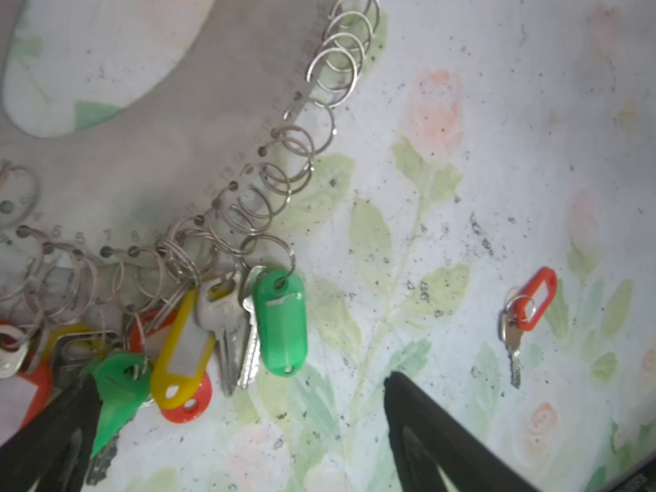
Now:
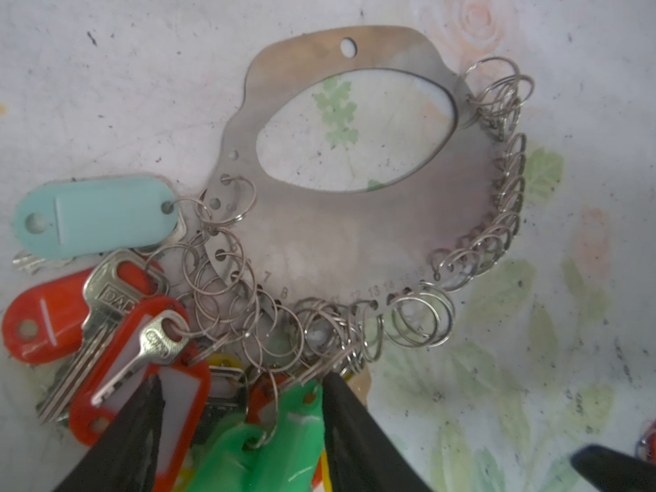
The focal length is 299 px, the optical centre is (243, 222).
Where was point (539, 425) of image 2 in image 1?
[372, 324]
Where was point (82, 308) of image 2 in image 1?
moved
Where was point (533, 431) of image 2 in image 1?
[364, 331]
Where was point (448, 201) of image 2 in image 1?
[211, 104]
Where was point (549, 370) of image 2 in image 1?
[382, 267]
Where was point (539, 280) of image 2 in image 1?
[360, 173]
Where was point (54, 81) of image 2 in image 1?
out of view
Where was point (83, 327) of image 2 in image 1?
moved
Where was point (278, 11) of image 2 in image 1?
out of view
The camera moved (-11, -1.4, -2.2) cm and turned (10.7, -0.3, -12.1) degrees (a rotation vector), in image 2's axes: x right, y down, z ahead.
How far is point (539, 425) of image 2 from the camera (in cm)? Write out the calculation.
Match in image 1: (372, 324)
Lens distortion: small, but non-square pixels can throw off triangulation
Estimated depth ≈ 16.5 cm
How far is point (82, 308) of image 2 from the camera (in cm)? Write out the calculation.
Match in image 1: it moved, so can't triangulate
Estimated depth ≈ 9.4 cm
